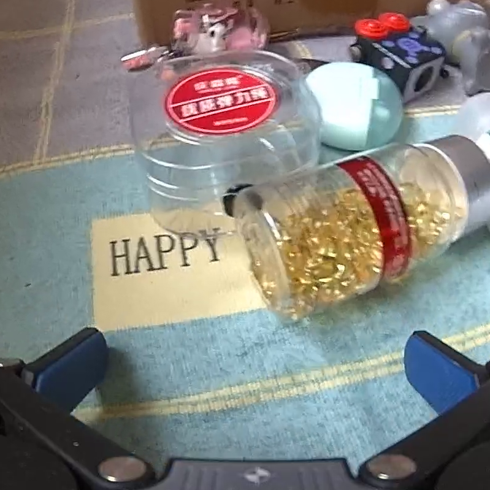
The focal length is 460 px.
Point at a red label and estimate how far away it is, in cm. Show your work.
Position in the image: (219, 100)
Endpoints: (165, 101), (276, 101)
Apparent span = 276 - 165 = 111 px
True span ~ 4.4 cm
Distance from the camera = focal length * true span / apparent span = 460 * 4.4 / 111 = 18.2 cm
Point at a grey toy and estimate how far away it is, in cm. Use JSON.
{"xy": [481, 50], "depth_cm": 22.9}
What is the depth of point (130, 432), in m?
0.134
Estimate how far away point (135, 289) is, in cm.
16.9
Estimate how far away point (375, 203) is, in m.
0.139
